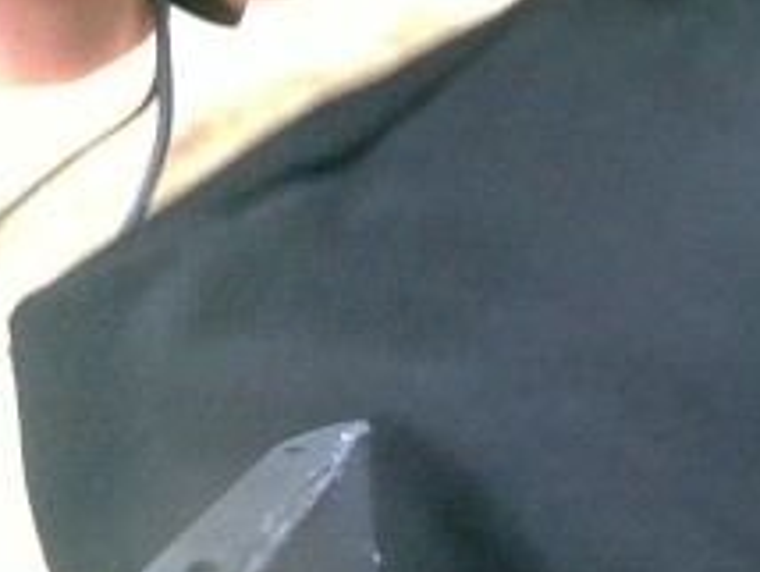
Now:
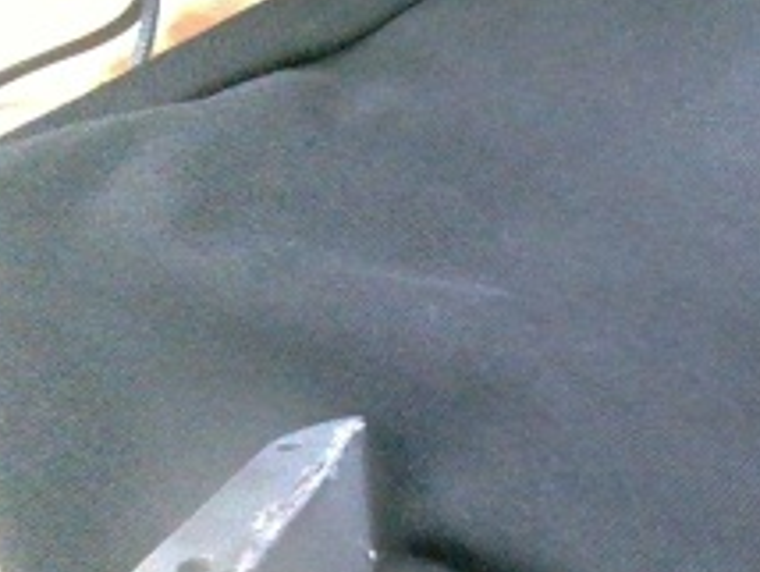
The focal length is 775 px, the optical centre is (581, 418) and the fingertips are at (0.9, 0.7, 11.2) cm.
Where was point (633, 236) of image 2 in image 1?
[607, 307]
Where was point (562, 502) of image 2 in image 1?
[554, 522]
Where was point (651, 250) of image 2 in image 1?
[622, 319]
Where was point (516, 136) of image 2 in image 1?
[502, 225]
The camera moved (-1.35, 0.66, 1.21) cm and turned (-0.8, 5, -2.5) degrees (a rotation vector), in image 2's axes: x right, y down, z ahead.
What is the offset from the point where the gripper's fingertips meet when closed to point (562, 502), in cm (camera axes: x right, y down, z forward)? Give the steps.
Match in image 1: (554, 522)
Lens distortion: small
Without the rotation = (554, 522) rotated by (0.8, -5, 2.5) degrees = (482, 509)
Parallax in x = 482 - 562 = -80 px
Pixels from centre = 482 - 581 = -99 px
Depth = (focal length * move right - pixels from centre * move ahead) / parallax = (775 * (-1.35) - (-99) * 1.21) / (-80) = (-1046.25 - (-119.79)) / (-80) = -926.46 / (-80) = 11.6 cm
Right of the camera = (x - centre x) * depth / focal length = (562 - 581) * 11.6 / 775 = -0.3 cm
Down from the camera = (y - centre y) * depth / focal length = (502 - 418) * 11.6 / 775 = 1.3 cm
Offset = (right, down, depth) - fingertips = (-0.3, 1.3, 11.6) - (0.9, 0.7, 11.2) = (-1.2, 0.6, 0.4) cm
Between the fingers? yes
